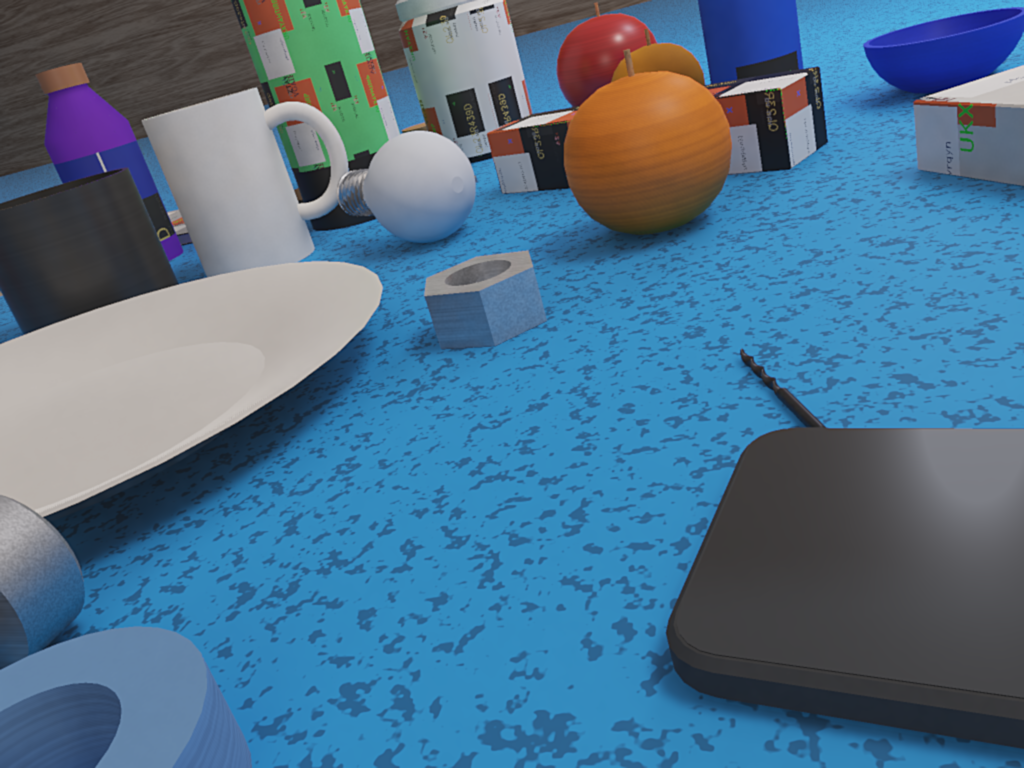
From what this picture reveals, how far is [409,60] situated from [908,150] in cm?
39.9

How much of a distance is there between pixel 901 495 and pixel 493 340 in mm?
161

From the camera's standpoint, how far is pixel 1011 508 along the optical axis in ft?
0.451

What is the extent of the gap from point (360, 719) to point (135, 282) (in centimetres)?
37.1

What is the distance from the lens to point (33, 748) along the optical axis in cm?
14.4

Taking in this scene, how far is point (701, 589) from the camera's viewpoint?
13.9 cm

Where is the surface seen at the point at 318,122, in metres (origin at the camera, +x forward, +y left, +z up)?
(0.485, 0.110, 0.149)

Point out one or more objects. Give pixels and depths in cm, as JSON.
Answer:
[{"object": "mug", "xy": [241, 179], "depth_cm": 46.8}, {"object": "bulb", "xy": [413, 187], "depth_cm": 41.7}]

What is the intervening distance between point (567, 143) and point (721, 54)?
19.4 cm

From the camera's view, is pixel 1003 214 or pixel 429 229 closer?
pixel 1003 214

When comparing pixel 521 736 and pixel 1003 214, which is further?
pixel 1003 214

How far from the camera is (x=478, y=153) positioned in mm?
652

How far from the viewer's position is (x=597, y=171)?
33.2 cm

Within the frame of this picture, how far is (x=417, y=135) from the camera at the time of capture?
1.401 ft

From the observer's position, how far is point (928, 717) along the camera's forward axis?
0.111 meters

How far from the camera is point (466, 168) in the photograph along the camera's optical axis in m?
0.432

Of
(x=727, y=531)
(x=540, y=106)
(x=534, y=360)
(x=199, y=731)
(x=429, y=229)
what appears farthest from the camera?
(x=540, y=106)

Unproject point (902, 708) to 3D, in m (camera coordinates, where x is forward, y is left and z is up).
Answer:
(0.112, -0.052, -0.043)
